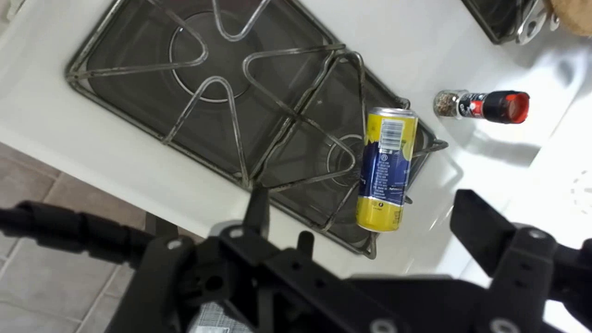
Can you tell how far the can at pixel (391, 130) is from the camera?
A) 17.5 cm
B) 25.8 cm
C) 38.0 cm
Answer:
C)
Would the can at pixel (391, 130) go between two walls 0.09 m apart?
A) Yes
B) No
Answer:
A)
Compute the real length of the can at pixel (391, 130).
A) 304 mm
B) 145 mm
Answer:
B)
